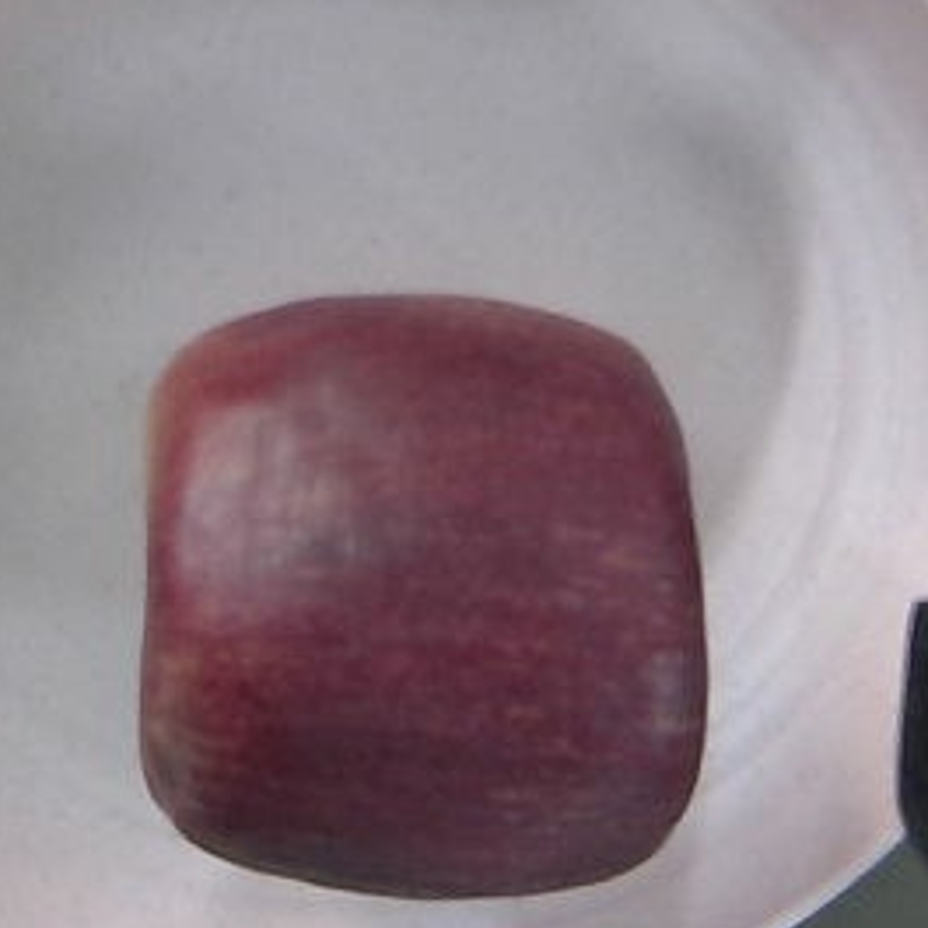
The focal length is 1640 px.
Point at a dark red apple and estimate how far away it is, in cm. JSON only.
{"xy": [425, 684], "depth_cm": 17.4}
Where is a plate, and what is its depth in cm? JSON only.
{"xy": [271, 22], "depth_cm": 22.5}
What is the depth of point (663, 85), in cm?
22.6
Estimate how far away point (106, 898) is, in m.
0.257
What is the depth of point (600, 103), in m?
0.228
